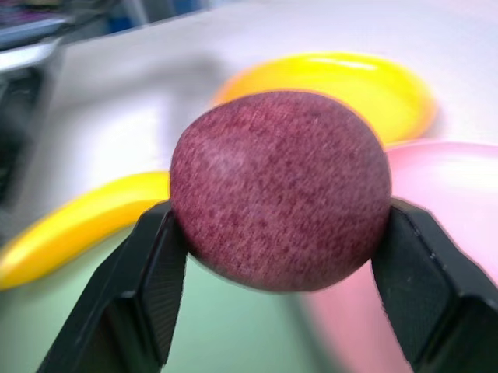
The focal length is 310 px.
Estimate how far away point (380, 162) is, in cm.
7.8
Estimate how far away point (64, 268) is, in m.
0.22
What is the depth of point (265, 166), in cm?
7.1
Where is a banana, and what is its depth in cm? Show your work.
Pixel: (111, 207)
Opposite edges: (68, 203), (92, 244)
Size in pixels = √((92 − 68)² + (244 − 203)²) = 48 px
Physical size ≈ 3.5 cm
Distance from the camera = focal length × physical size / size in pixels = 310 × 3.5 / 48 = 22.6 cm
